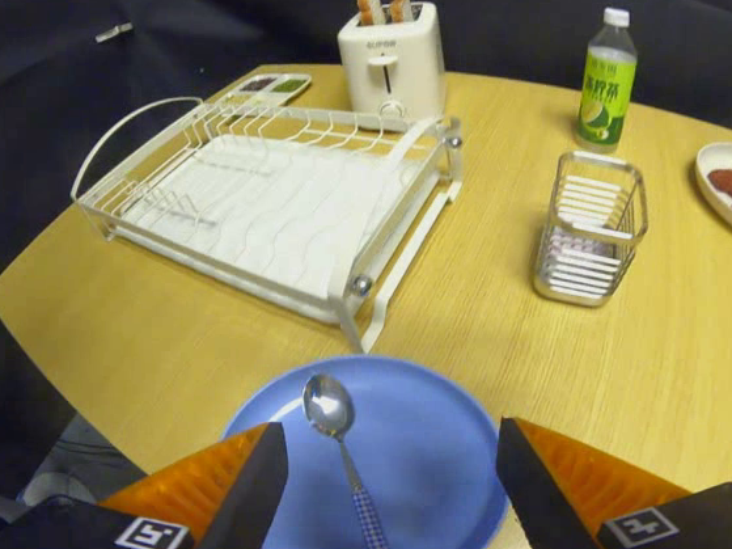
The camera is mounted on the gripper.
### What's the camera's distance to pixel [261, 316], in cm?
39.1 cm.

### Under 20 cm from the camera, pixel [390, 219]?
No.

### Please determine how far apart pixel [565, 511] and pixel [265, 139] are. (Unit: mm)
610 mm.

